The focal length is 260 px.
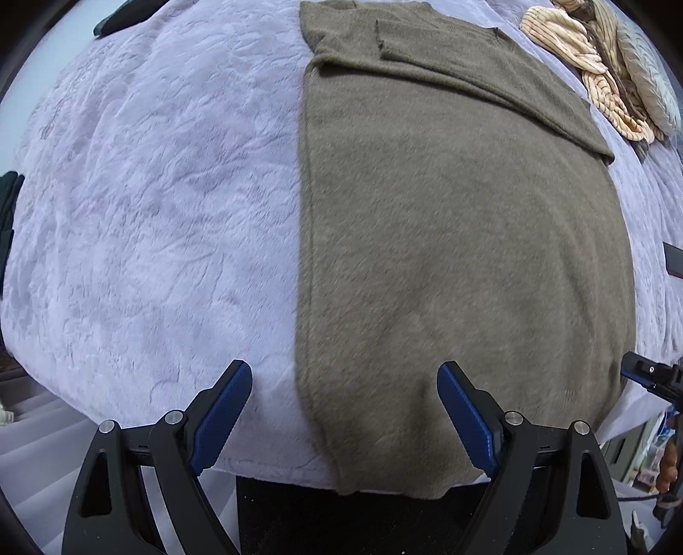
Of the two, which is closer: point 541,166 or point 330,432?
point 330,432

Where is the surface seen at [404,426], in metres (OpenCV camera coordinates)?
(0.036, 0.080, 0.139)

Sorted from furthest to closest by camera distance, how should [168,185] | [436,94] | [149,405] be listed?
[436,94] → [168,185] → [149,405]

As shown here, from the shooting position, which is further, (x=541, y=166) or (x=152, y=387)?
(x=541, y=166)

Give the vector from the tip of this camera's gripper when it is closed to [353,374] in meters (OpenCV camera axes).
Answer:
(0.006, 0.011, 0.010)

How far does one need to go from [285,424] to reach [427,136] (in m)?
0.216

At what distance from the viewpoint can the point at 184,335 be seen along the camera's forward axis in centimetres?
14.0

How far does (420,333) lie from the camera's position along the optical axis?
0.145 meters

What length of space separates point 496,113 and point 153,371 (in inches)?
13.99

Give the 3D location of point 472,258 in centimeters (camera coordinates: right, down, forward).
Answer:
(8.4, -2.1, 15.8)

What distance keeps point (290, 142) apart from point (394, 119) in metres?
0.080

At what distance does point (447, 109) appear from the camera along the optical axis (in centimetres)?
17.3

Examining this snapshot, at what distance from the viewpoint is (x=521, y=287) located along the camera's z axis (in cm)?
15.1

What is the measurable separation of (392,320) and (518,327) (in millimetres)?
91

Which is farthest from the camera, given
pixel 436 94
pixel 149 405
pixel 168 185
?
pixel 436 94

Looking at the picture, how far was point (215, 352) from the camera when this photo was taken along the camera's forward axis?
13.9cm

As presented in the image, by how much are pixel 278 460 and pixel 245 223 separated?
150 mm

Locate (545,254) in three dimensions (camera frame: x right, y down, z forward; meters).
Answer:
(0.155, -0.028, 0.158)

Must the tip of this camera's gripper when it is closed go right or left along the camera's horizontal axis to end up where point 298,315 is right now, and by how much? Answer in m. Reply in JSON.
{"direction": "left", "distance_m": 0.025}

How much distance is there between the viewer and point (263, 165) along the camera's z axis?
0.159m

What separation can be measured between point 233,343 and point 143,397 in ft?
0.277

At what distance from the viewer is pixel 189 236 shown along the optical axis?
0.150m

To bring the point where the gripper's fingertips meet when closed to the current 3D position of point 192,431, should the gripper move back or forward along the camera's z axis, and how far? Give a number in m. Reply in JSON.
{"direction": "back", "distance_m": 0.069}

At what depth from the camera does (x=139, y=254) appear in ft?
0.477

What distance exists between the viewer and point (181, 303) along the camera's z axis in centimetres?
14.3

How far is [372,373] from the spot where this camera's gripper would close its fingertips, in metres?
0.022

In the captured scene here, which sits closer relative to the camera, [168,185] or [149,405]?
[149,405]
